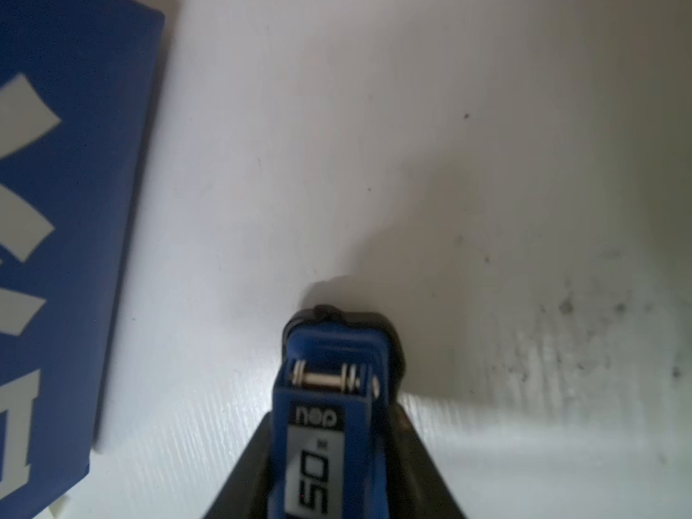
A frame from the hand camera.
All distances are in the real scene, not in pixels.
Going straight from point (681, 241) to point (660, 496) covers 0.070 m.
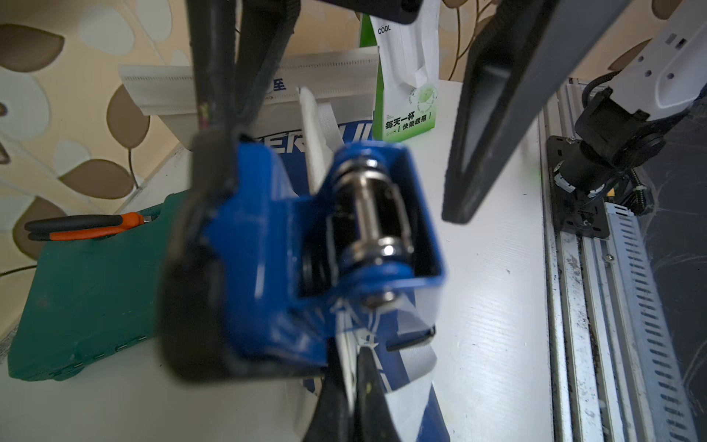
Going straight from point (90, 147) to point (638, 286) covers 0.849 m.
